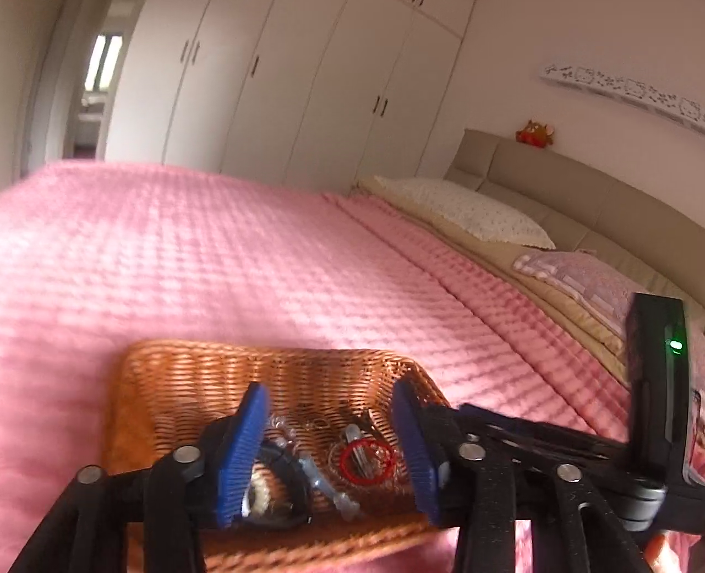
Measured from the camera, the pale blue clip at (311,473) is 9 inches away.
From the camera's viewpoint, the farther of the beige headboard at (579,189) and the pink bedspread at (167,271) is the beige headboard.
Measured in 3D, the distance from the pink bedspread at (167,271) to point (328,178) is 73 inches.
